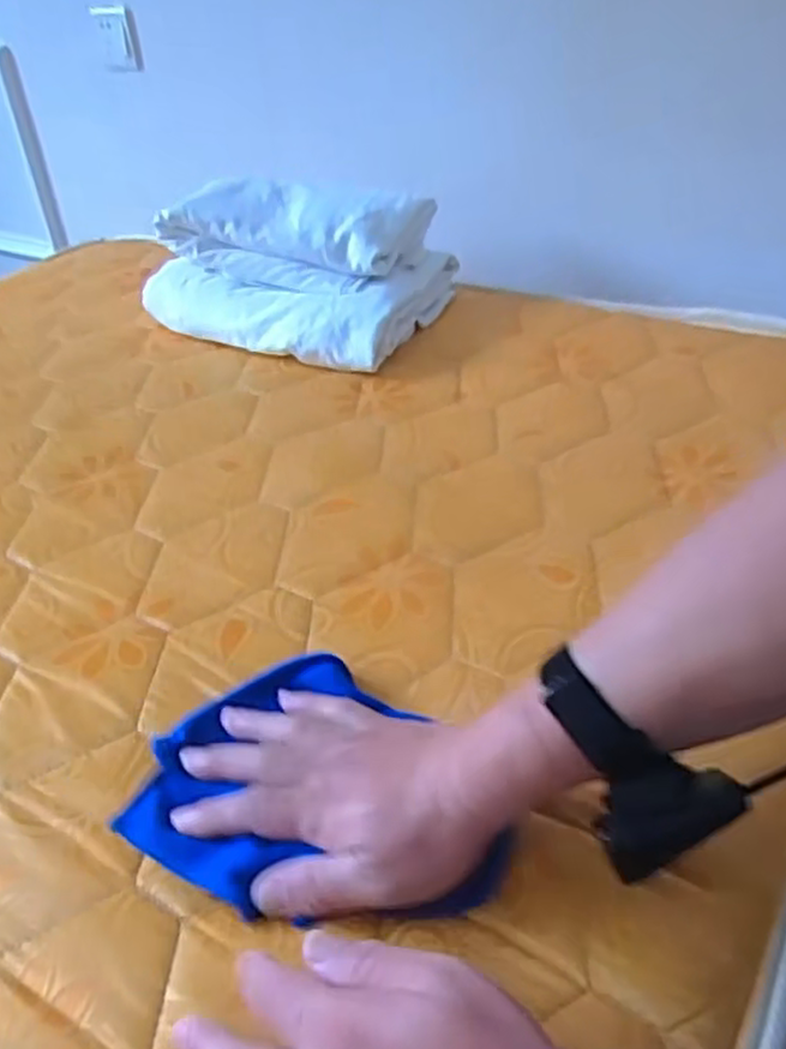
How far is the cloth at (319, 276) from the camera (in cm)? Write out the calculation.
Opposite edges: (153, 225), (459, 266)
Actual size ≈ 36.2 cm
Apparent size = √((459 − 153)² + (266 − 225)²) = 309 px
Focal length ≈ 810 px
Depth = focal length × actual size ÷ apparent size = 810 × 36.2 ÷ 309 = 94.9 cm
